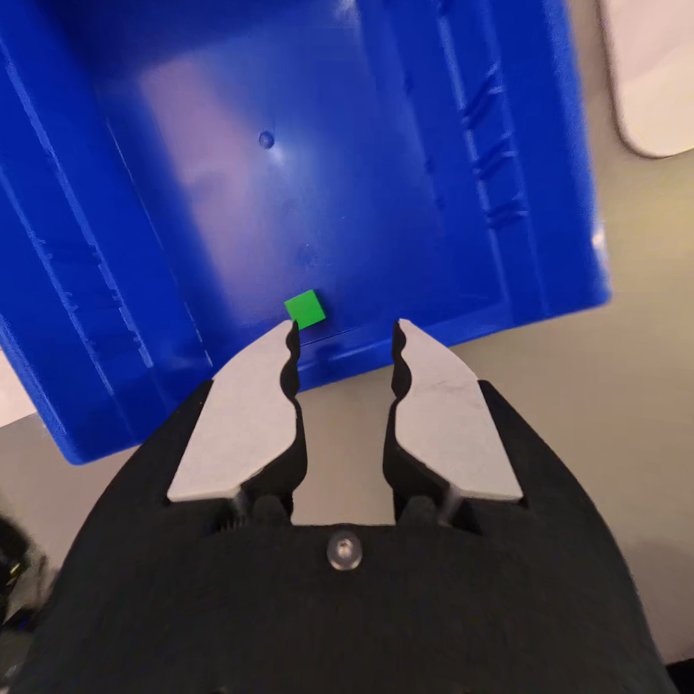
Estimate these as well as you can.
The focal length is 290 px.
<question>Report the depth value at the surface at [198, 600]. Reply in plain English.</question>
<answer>The surface at [198, 600] sits 43 millimetres from the camera.</answer>
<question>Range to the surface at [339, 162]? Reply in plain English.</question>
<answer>The surface at [339, 162] has a depth from the camera of 186 millimetres.</answer>
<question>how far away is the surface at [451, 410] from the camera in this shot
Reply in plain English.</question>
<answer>The surface at [451, 410] lies at roughly 80 millimetres from the camera.</answer>
